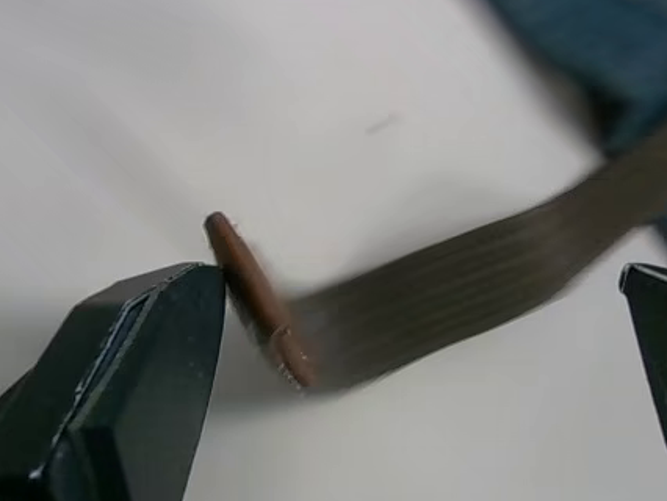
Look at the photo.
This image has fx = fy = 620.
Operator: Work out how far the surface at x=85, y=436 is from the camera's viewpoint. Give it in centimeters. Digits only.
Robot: 5.9
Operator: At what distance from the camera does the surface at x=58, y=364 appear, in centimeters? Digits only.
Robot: 6.5
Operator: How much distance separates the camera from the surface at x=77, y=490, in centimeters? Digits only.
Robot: 5.9
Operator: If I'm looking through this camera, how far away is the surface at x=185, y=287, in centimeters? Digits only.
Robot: 8.4
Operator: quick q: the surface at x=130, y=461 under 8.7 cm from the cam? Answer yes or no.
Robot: yes
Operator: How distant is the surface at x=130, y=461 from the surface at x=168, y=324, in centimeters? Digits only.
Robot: 1.7
